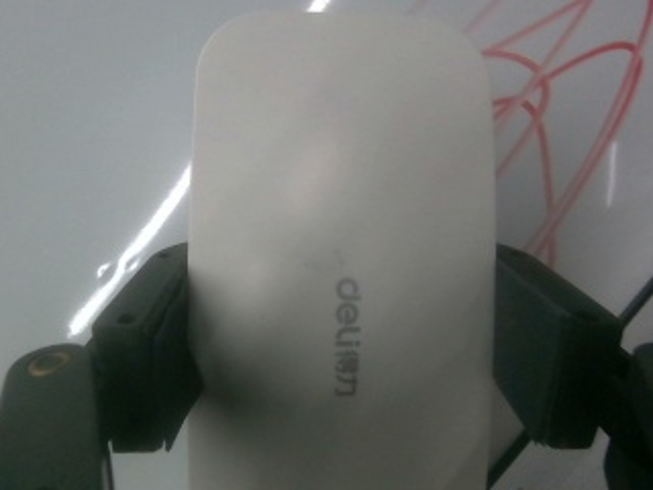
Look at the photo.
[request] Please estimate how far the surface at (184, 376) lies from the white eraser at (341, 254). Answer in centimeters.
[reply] 3.4 centimeters
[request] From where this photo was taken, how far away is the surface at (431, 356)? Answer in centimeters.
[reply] 8.0 centimeters
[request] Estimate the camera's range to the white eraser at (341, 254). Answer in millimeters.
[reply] 77 millimeters
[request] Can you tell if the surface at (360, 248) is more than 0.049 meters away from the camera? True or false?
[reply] True
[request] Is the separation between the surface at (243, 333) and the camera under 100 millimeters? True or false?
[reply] True
